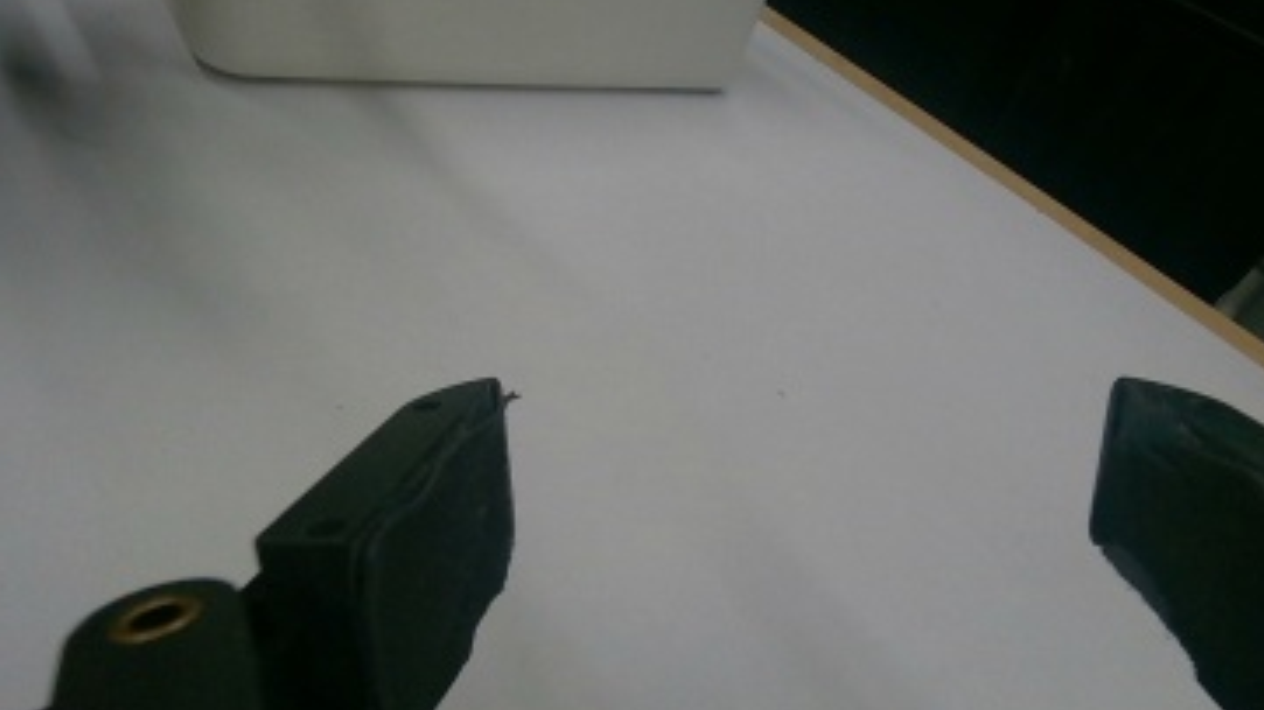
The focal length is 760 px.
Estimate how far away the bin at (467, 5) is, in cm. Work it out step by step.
Physical size ≈ 25.7 cm
Edge pixels: (176, 20), (754, 20)
Size in pixels = 754 − 176 = 578 px
Depth = focal length × physical size / size in pixels = 760 × 25.7 / 578 = 33.8 cm
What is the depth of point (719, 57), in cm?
41.3
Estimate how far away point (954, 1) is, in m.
1.442
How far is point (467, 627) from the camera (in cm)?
8.0
